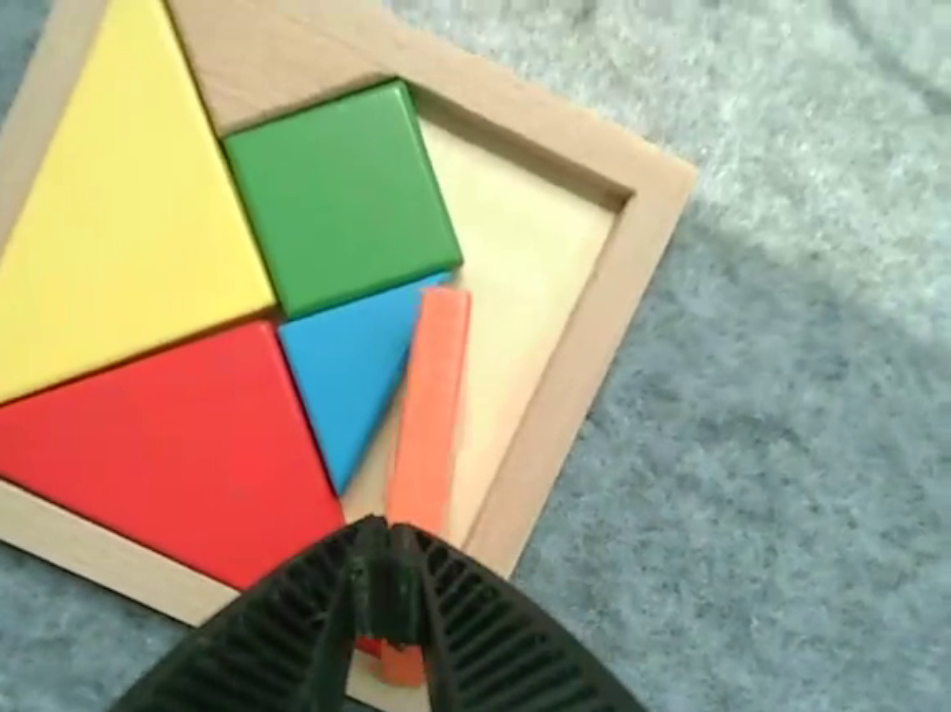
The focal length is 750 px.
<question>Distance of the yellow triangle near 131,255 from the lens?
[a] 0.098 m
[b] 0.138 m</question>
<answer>[b] 0.138 m</answer>
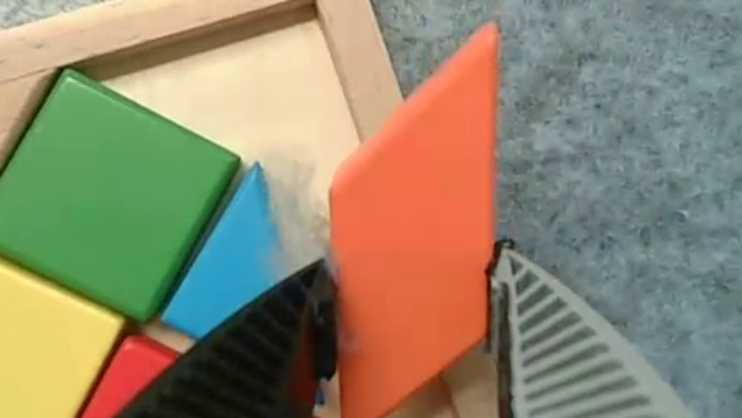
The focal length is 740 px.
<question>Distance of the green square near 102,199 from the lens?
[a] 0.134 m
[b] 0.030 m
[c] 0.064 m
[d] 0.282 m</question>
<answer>[a] 0.134 m</answer>
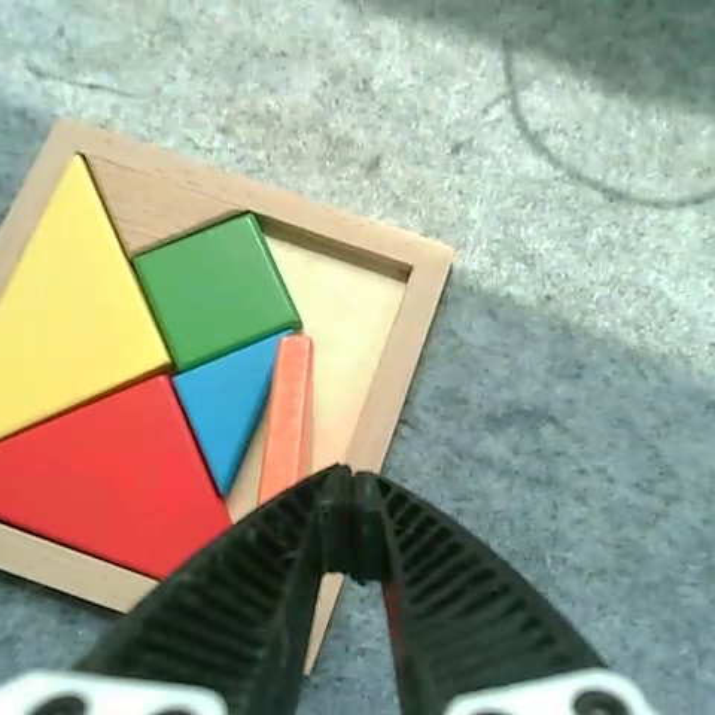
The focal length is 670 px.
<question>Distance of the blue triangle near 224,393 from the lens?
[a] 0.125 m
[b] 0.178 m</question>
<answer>[b] 0.178 m</answer>
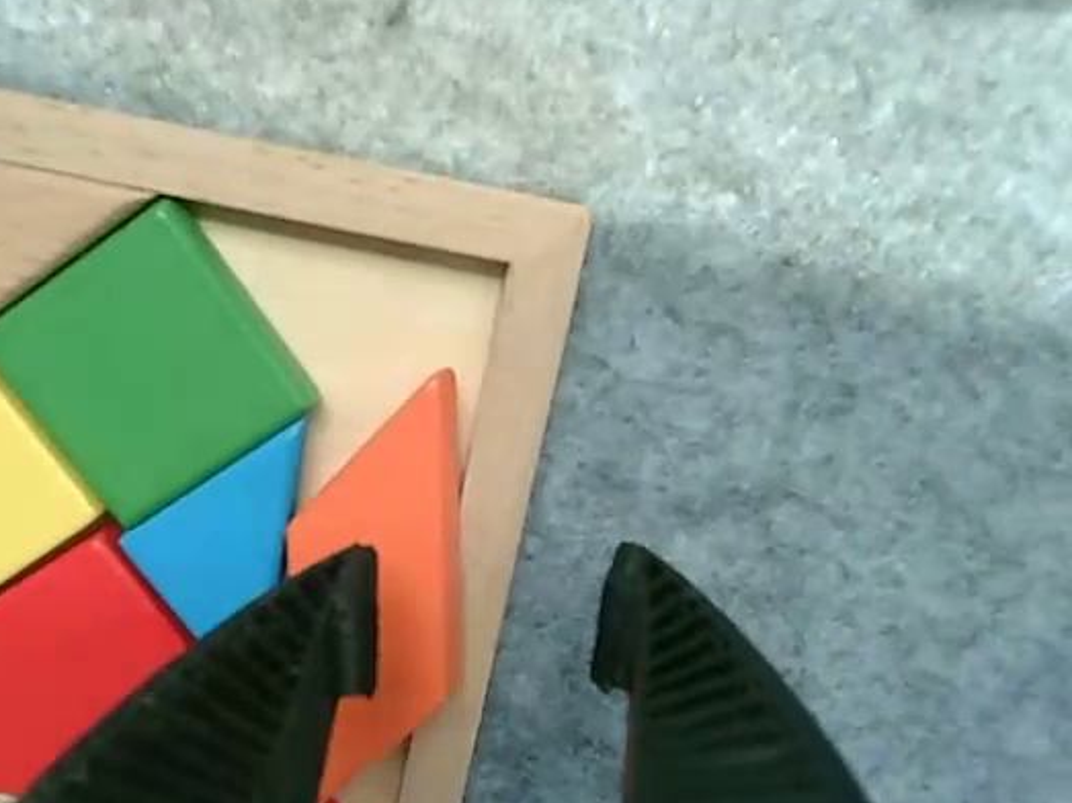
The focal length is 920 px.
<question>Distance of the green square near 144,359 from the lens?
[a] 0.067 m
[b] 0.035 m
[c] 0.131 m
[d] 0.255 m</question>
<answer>[c] 0.131 m</answer>
